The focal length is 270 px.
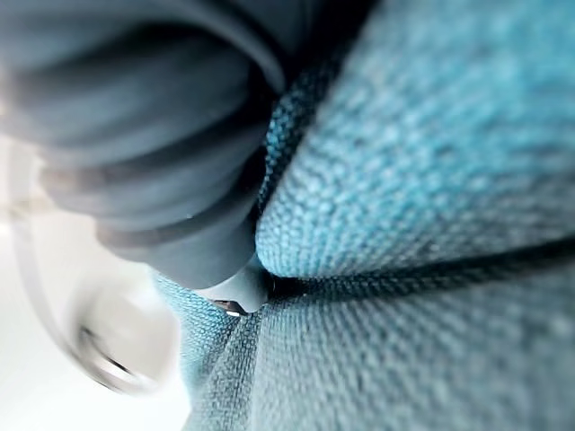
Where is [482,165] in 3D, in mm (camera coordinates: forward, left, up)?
(40, -29, 9)

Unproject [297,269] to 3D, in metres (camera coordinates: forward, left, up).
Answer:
(0.070, -0.004, -0.011)

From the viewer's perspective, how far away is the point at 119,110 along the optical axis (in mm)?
44

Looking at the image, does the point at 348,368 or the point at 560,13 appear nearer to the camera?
the point at 560,13

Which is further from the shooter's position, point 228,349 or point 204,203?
point 228,349

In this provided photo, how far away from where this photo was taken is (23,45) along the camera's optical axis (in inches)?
1.44

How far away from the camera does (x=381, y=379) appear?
0.047 metres

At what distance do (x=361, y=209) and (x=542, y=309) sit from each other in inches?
1.13

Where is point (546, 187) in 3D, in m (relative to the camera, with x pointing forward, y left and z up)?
(0.037, -0.036, 0.005)

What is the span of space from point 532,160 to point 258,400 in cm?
7.7

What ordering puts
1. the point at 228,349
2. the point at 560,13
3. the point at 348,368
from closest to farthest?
1. the point at 560,13
2. the point at 348,368
3. the point at 228,349

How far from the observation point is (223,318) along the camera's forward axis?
0.107 meters

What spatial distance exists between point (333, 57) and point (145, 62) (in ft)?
0.109

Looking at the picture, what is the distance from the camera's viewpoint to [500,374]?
1.38 inches

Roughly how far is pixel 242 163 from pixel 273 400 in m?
0.057

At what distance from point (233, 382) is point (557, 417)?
7.8 cm

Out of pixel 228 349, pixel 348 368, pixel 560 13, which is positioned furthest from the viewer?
pixel 228 349

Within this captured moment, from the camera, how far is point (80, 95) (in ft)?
0.136

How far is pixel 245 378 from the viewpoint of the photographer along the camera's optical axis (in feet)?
0.270

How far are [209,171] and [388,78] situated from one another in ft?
0.120

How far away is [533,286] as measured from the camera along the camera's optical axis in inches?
1.46

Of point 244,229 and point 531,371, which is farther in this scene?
point 244,229

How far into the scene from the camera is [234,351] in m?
0.093
